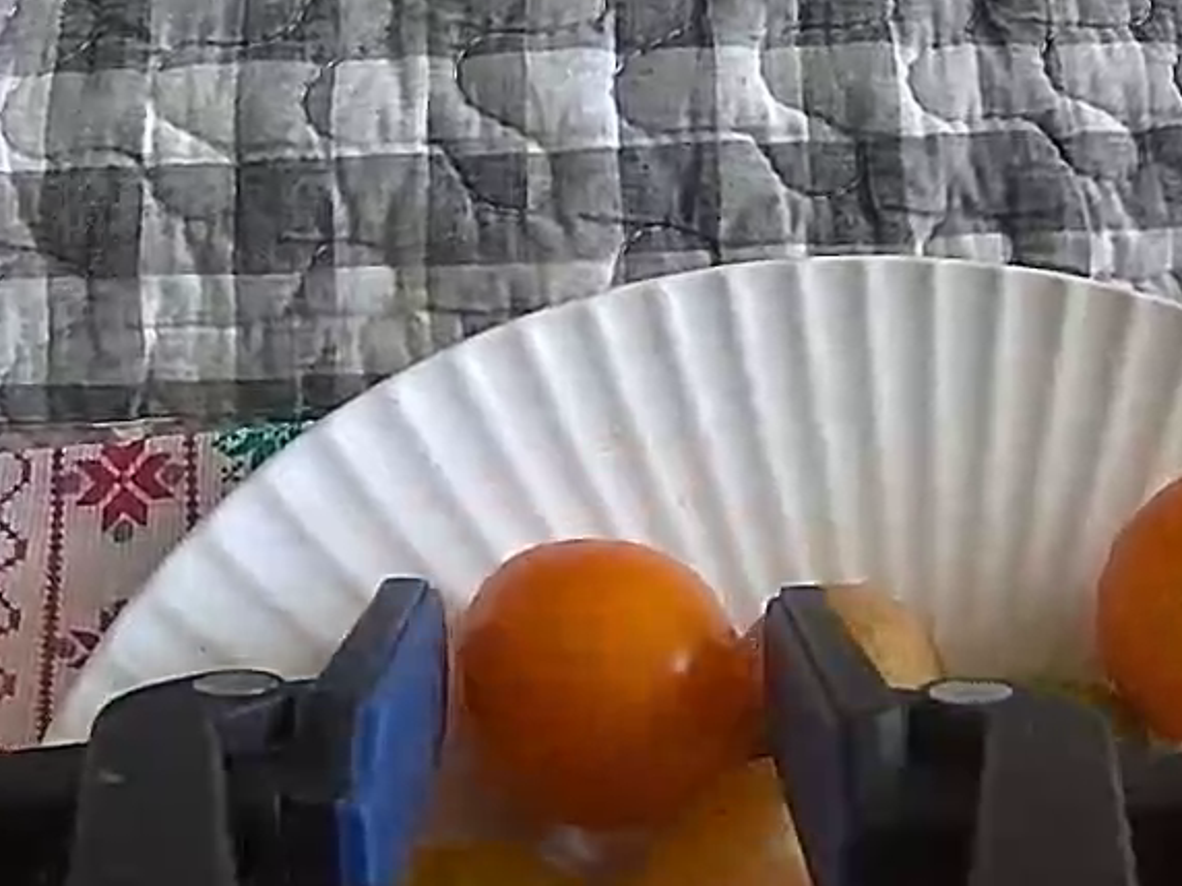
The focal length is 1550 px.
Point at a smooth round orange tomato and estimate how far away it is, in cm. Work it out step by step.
Location: (608, 684)
Endpoints: (505, 562), (689, 801)
Span in pixels = sqrt((689 - 505)**2 + (801 - 562)**2) = 302 px
Physical span ~ 3.2 cm
Depth = focal length * physical span / span in pixels = 1550 * 3.2 / 302 = 16.4 cm
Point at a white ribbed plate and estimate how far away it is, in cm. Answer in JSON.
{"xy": [953, 434], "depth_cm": 20.7}
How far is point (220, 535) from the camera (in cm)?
17.5
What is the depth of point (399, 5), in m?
0.249
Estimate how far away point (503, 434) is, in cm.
19.6
